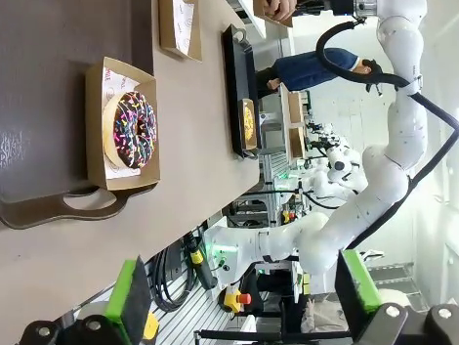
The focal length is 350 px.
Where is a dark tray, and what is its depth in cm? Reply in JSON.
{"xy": [236, 48], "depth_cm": 103.6}
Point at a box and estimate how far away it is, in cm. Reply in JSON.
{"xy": [150, 172], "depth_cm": 45.9}
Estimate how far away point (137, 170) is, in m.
0.425
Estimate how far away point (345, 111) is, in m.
5.075
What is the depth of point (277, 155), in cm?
300.8
